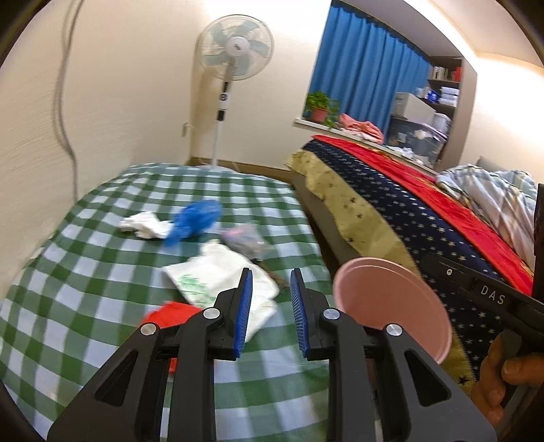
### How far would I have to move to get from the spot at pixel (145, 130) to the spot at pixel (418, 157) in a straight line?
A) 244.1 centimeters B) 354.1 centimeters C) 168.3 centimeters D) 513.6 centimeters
A

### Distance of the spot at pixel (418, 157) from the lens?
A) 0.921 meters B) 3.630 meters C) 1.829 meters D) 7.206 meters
C

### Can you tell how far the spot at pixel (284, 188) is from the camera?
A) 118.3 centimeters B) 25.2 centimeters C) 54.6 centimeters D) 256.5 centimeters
C

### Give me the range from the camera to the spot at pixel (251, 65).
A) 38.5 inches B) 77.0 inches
A

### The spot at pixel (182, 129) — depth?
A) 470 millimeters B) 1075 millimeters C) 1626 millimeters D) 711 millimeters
B

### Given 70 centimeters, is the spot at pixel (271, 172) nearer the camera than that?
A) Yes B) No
B

